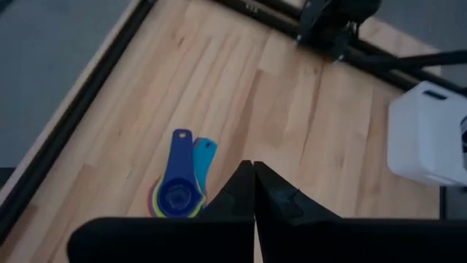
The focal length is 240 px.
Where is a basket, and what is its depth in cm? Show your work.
Pixel: (430, 135)
Edges: (426, 81), (426, 183)
Span in the image = 183 - 81 = 102 px
Physical span ~ 21.2 cm
Depth = focal length * physical span / span in the image = 240 * 21.2 / 102 = 49.9 cm
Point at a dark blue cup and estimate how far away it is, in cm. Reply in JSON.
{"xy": [179, 191], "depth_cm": 33.0}
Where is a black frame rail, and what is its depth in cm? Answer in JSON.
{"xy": [80, 109], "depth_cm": 37.8}
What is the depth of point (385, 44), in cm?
60.3
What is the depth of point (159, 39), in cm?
45.6
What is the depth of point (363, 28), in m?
0.600
